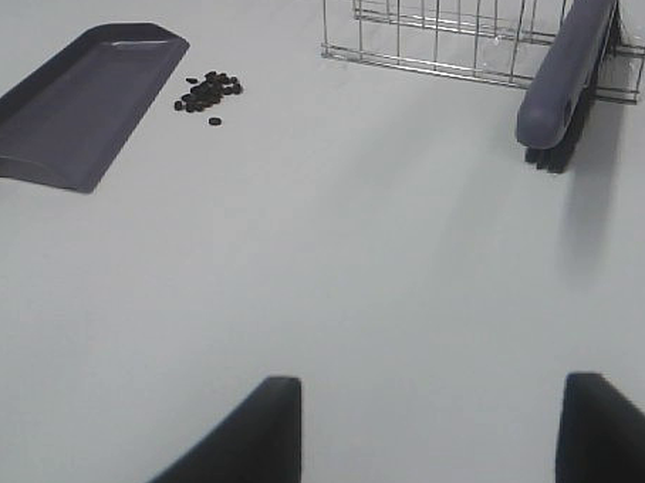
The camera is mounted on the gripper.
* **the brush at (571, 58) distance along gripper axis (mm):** 363
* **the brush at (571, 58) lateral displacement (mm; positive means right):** 99
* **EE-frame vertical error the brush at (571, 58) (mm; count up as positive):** 18
